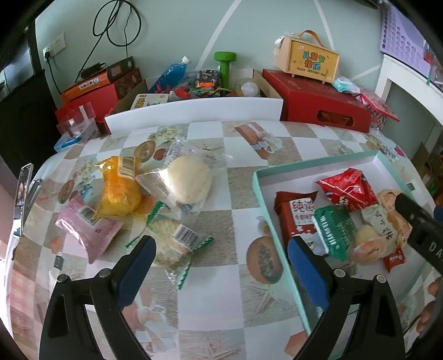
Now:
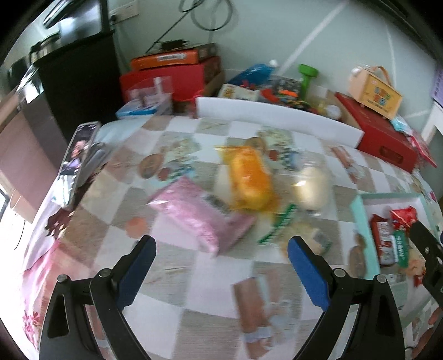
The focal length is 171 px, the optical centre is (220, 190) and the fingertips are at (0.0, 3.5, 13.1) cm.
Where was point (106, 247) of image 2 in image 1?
[41, 263]
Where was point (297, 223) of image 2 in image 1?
[157, 222]
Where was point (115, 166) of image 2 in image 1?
[43, 198]
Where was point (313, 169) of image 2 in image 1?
[178, 159]
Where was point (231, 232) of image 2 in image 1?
[100, 239]
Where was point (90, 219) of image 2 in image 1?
[30, 244]
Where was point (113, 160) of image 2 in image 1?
[42, 193]
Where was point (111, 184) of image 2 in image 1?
[41, 213]
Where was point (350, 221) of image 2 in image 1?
[252, 207]
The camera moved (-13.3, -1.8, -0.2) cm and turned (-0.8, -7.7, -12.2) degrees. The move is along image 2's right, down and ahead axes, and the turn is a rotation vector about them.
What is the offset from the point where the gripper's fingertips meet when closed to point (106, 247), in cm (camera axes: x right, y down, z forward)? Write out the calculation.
Match in image 1: (41, 263)
Lens distortion: too large to triangulate
Depth by eye ≈ 17.0 cm
Right of the camera ≈ -14.2 cm
Down from the camera ≈ 7.0 cm
Offset = (right, down, depth) - fingertips = (-14.2, 7.0, 17.0) - (0.0, 3.5, 13.1) = (-14.2, 3.5, 3.9) cm
Between the fingers? no
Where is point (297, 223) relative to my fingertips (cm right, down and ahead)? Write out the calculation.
Match in image 1: (157, 222)
Lens distortion: too large to triangulate
Depth by eye ≈ 17.4 cm
Right of the camera ≈ 8.6 cm
Down from the camera ≈ 3.7 cm
Offset = (right, down, depth) - fingertips = (8.6, 3.7, 17.4) - (0.0, 3.5, 13.1) = (8.6, 0.2, 4.3) cm
Between the fingers? no
